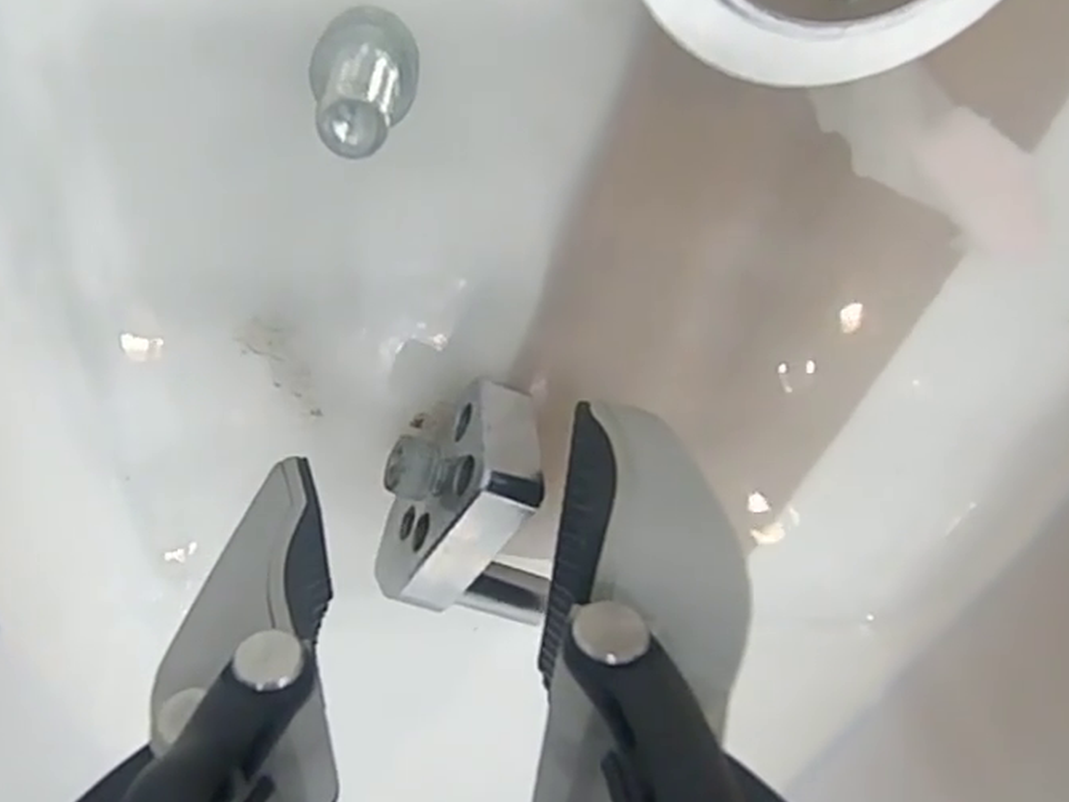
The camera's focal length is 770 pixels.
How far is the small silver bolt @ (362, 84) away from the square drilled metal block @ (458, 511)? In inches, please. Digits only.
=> 2.4
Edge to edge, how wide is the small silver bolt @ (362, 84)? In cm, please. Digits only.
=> 1.3
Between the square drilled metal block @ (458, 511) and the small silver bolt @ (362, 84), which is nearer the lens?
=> small silver bolt
